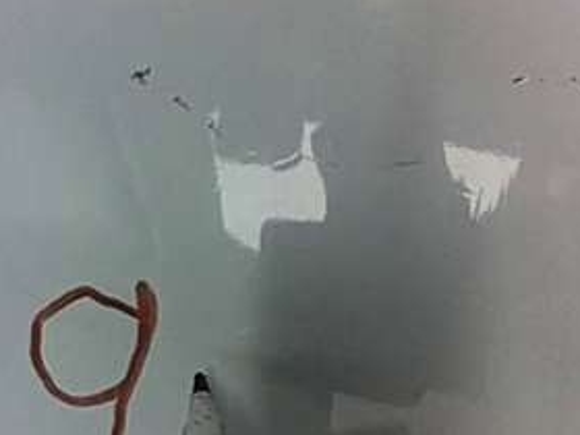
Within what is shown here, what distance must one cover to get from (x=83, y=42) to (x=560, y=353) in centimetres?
11.9

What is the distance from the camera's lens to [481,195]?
0.453 ft

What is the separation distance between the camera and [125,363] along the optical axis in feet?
0.51

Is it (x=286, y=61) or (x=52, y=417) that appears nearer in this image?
(x=286, y=61)

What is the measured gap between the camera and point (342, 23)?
0.14 m

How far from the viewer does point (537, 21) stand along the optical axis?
0.428 ft

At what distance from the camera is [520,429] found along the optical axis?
14.6cm

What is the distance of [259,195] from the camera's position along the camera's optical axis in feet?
0.47

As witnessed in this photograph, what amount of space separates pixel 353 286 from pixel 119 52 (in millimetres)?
68

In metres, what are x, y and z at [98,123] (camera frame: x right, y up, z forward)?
(-0.040, 0.020, 0.144)

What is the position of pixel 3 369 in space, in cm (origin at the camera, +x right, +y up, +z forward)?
(-6.9, -3.6, 15.8)

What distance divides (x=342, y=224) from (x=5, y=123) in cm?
7.6

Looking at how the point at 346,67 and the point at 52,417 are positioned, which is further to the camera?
the point at 52,417

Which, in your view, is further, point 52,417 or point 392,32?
point 52,417

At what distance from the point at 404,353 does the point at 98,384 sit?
69 millimetres

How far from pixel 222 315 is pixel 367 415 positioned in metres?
0.04

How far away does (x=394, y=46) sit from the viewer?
135mm

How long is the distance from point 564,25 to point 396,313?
0.07 metres

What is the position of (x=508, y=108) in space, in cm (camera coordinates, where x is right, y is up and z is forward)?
(4.3, 2.1, 13.4)

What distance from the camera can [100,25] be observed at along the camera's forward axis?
14.0 centimetres

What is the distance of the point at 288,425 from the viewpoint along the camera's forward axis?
152 millimetres
